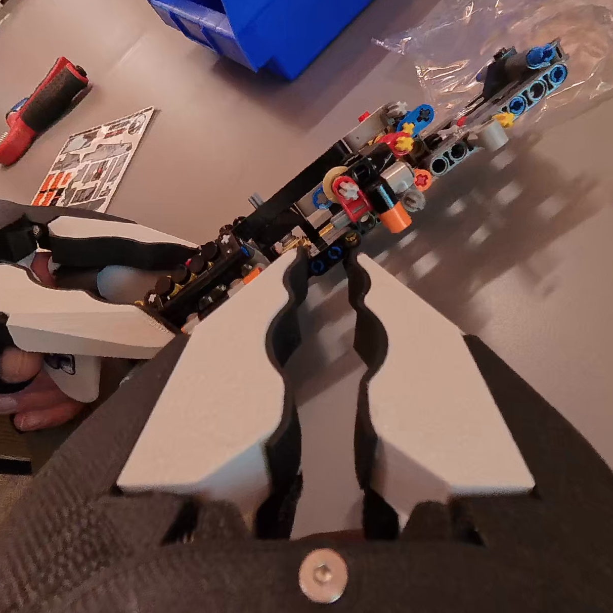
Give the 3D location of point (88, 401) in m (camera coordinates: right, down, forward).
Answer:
(-0.099, 0.043, 0.195)

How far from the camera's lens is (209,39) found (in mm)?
302

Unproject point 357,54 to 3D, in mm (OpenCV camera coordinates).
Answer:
(37, -176, 276)

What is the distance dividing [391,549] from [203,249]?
0.14 m

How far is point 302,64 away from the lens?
0.29 meters

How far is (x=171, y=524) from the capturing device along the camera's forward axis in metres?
0.06

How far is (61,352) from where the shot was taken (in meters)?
0.16

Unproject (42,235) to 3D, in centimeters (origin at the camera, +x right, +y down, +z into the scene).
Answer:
(-13.6, -3.8, 21.9)

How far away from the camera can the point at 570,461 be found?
66mm

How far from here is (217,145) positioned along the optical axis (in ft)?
1.04

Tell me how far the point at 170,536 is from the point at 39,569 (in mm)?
16

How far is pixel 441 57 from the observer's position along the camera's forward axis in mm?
233

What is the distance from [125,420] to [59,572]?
2.4cm

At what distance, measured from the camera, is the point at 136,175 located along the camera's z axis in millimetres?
360

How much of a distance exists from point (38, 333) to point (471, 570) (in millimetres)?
162

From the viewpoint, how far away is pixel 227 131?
0.32 m
